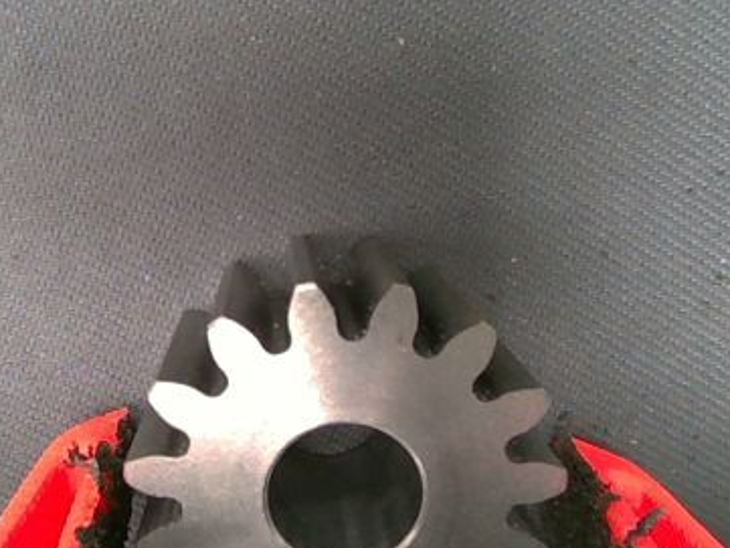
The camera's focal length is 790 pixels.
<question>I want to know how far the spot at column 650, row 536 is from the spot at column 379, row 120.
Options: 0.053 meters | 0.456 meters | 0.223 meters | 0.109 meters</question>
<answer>0.053 meters</answer>
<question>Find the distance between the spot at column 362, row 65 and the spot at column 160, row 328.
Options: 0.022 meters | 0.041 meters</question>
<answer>0.041 meters</answer>
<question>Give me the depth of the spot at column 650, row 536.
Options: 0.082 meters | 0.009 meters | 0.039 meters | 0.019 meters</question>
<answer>0.082 meters</answer>
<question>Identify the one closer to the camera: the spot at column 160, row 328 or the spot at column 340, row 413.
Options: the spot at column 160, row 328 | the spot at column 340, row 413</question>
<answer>the spot at column 340, row 413</answer>
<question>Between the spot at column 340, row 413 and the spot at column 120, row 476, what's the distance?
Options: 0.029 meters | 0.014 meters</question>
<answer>0.029 meters</answer>
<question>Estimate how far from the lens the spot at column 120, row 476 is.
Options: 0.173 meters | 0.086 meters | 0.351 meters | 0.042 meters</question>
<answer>0.086 meters</answer>
